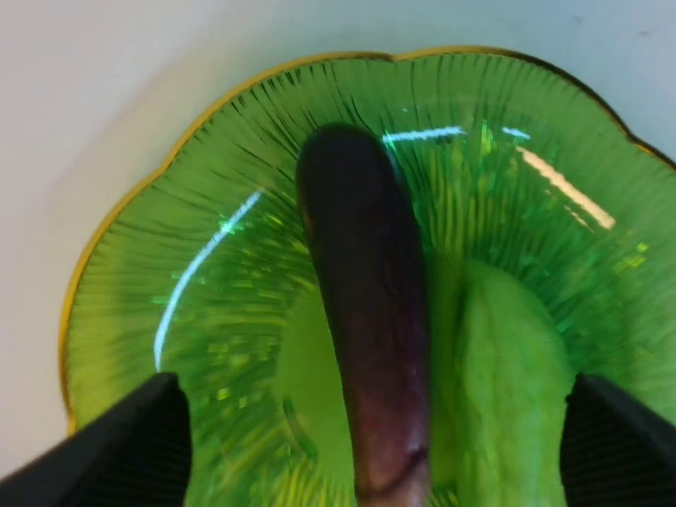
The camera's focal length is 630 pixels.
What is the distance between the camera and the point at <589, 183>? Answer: about 25.8 centimetres
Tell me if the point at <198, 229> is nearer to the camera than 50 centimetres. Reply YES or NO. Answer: YES
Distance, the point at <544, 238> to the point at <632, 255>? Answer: about 3.6 centimetres
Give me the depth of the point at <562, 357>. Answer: about 23.1 centimetres
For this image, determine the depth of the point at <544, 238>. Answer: about 26.8 centimetres
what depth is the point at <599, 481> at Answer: about 10.1 centimetres
